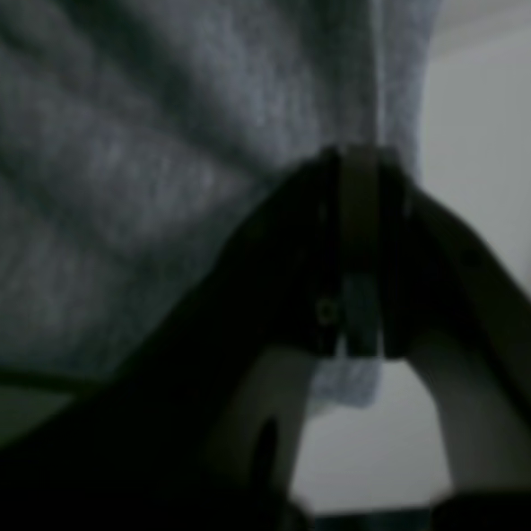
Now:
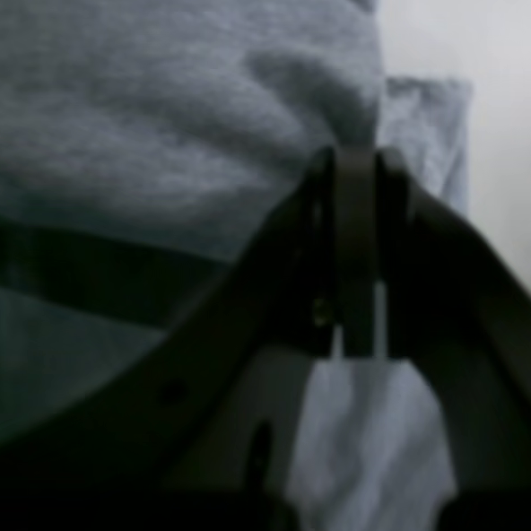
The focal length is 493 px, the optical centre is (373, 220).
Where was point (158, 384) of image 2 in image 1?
on the gripper
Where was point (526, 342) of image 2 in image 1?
on the gripper
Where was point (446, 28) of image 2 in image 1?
out of view
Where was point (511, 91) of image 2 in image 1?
out of view
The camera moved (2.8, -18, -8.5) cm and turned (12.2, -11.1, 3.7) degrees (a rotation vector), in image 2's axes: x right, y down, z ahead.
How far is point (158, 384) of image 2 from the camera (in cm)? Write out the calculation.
Same point in image 1: it moves with the camera, so can't triangulate
Estimated depth ~ 5.8 cm
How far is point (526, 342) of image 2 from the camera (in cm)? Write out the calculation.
Same point in image 1: it moves with the camera, so can't triangulate
Estimated depth ~ 6.5 cm
